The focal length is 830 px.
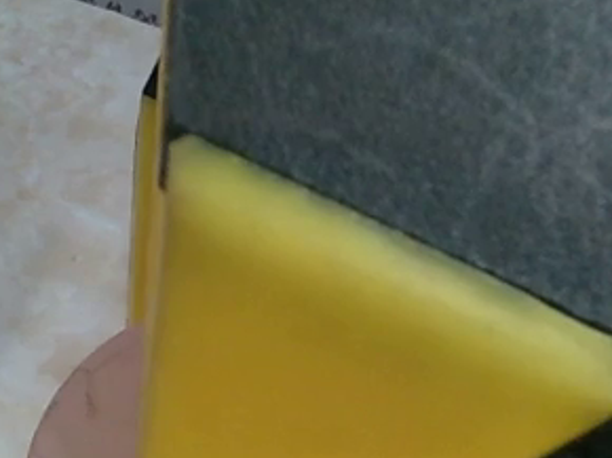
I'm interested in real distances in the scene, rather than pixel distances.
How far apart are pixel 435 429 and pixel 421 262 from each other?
0.013 meters

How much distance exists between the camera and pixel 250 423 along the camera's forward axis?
0.059 m

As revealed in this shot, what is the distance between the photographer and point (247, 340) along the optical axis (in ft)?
0.180

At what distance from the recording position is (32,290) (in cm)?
41.1

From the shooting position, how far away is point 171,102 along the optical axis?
5.2cm

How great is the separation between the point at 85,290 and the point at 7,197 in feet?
0.272

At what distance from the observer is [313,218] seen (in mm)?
51

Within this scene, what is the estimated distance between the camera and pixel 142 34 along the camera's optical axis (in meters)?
0.650

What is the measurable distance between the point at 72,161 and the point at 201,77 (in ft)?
1.550

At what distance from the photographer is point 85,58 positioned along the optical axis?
1.969 ft

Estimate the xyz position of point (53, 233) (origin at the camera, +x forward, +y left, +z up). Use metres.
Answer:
(0.448, 0.139, -0.002)

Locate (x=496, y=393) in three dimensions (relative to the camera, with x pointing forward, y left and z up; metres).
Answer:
(0.054, -0.012, -0.011)

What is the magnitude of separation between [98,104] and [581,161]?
535mm

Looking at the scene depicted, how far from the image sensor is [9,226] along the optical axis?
442 millimetres

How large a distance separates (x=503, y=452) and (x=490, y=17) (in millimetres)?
29

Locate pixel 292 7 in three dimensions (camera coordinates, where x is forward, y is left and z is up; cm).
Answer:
(5.0, 0.1, 1.3)

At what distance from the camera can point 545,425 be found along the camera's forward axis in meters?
0.055
